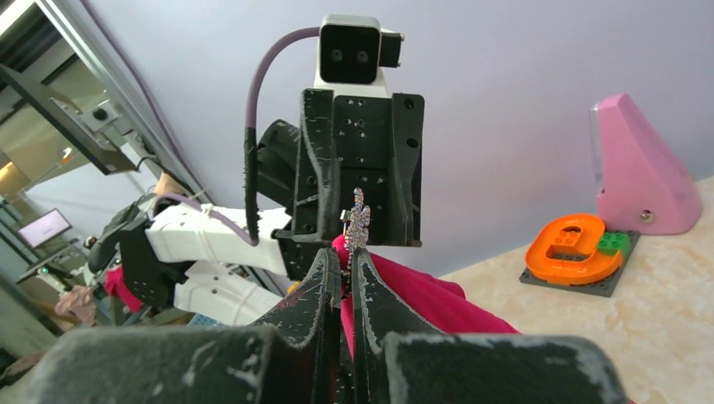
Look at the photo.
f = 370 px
**Question:** nearer the camera? point (319, 71) or point (146, 92)
**Answer:** point (319, 71)

**Question:** nearer the camera? point (204, 187) or point (73, 167)
**Answer:** point (204, 187)

**Question:** nearer the camera? point (694, 308) or point (678, 162)
**Answer:** point (694, 308)

**Question:** Any idea how far point (204, 187) is from point (146, 92), in mm? Digits only.
**Answer:** 209

**Question:** What's the range from the camera to point (237, 111), in mm? Digits only.
**Answer:** 677

**Question:** Tell me how far it is between point (319, 71) and point (237, 111). Answer in mm. Digits only.
**Answer:** 466

**Question:** Please determine how far apart point (678, 162) and point (73, 167) are. Answer in mm. Digits only.
**Answer:** 3841

